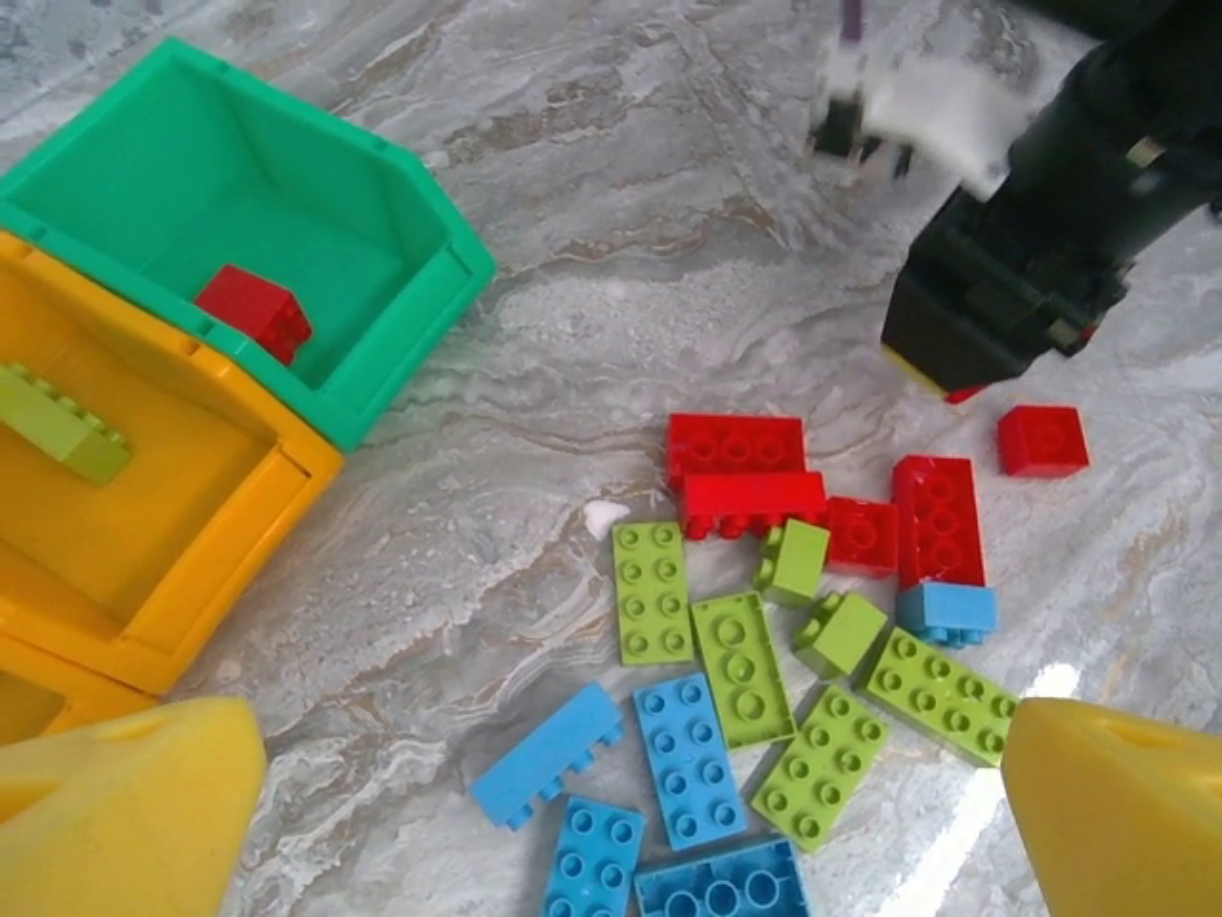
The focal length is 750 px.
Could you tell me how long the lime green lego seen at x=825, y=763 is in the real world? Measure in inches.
2.5
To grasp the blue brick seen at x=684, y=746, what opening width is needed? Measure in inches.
1.3
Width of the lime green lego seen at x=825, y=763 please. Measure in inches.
1.2
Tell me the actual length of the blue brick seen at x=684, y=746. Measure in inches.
2.5
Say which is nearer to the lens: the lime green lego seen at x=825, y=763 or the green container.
lime green lego
